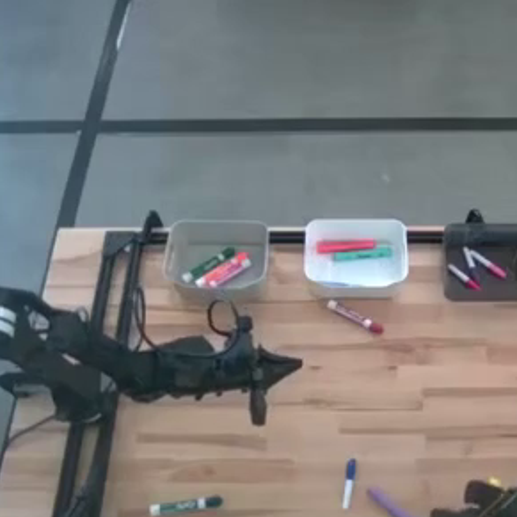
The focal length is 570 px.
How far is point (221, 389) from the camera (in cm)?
90.7
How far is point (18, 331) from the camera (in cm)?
71.6
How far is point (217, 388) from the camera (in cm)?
90.1
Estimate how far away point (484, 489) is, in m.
0.871
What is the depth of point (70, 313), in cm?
73.3
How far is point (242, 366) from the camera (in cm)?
87.6
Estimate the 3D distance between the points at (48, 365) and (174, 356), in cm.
17.8
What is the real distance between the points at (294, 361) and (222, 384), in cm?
12.5
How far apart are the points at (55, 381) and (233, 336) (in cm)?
26.9
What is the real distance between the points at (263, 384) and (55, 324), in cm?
32.5
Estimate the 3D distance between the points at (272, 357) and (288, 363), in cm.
2.8
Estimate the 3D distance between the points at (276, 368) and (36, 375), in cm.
35.4
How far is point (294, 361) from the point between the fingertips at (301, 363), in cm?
1.5
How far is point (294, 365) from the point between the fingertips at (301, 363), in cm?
1.8
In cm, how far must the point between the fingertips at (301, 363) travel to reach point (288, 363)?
2.5
